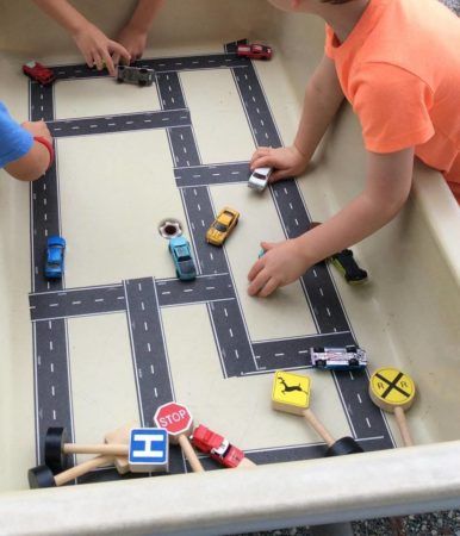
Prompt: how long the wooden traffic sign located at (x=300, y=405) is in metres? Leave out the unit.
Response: 0.15

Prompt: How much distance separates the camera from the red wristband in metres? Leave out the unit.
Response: 1.64

